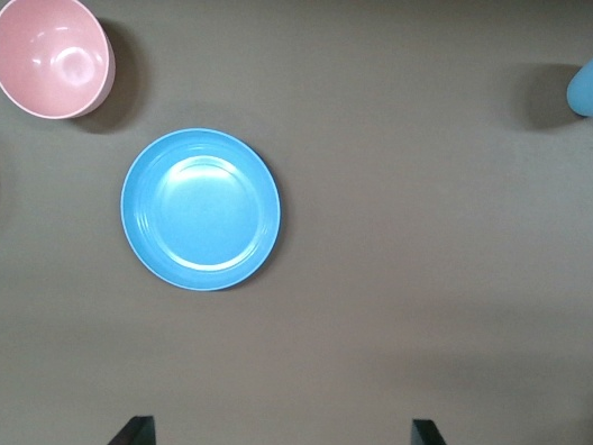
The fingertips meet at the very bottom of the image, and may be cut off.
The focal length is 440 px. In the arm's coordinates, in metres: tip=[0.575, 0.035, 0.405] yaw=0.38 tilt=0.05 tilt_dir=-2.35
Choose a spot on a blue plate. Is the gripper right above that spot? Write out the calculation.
Blue plate: pixel (199, 196)
Spot straight below the gripper: (318, 276)
Offset right in the image ≈ -0.149 m
Offset up in the image ≈ 0.102 m
Image right, in the arm's axes = (cos(yaw), sin(yaw)) = (cos(0.38), sin(0.38)) = (0.929, 0.371)
Image up, in the arm's axes = (-sin(yaw), cos(yaw)) = (-0.371, 0.929)
Move = offset right × image right + offset up × image up = -0.149 × (0.929, 0.371) + 0.102 × (-0.371, 0.929) = (-0.176, 0.039) m
Target = tip + move = (0.575, 0.035) + (-0.176, 0.039) = (0.399, 0.074) m
Distance to move = √((-0.176)² + 0.039²) = 0.180 m
Lined up (within 0.02 m)? 0.180 ≥ 0.02, so no
